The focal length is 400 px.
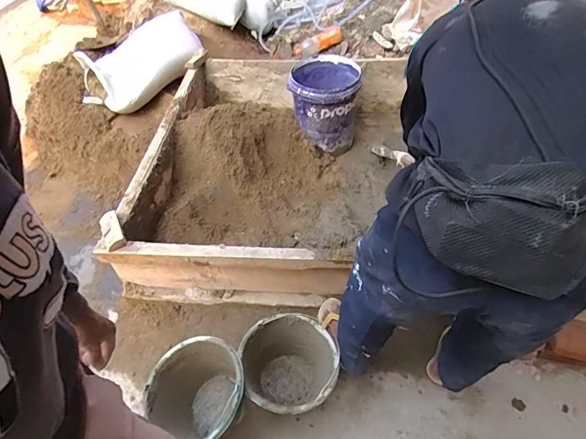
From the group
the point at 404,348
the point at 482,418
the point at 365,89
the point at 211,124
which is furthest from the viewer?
the point at 365,89

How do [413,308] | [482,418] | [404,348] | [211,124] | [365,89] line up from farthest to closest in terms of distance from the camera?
1. [365,89]
2. [211,124]
3. [404,348]
4. [482,418]
5. [413,308]

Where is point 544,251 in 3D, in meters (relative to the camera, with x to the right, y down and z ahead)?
(0.258, 0.033, 0.414)

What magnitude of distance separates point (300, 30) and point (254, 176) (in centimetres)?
117.3

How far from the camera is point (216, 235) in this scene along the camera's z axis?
5.169ft

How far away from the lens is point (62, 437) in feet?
1.207

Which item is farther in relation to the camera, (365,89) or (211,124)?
(365,89)

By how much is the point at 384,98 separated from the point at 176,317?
140.2cm

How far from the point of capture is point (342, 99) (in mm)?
1644

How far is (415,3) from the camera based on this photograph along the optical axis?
170.1 centimetres

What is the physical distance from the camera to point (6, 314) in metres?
0.217

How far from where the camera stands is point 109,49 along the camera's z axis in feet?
6.997

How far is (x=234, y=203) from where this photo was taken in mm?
1618

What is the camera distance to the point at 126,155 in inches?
70.07

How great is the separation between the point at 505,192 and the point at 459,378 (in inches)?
26.90

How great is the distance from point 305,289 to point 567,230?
989 millimetres

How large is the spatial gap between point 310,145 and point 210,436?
4.110ft

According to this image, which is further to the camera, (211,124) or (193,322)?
(211,124)

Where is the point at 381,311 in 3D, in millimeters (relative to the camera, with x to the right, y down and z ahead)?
(167, 174, 761)

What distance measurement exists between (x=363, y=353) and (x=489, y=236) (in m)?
0.658

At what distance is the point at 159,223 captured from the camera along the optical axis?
1.515 m

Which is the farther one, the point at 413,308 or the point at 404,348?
the point at 404,348

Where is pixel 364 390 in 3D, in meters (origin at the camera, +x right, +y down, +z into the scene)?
(0.211, 0.503, 1.188)
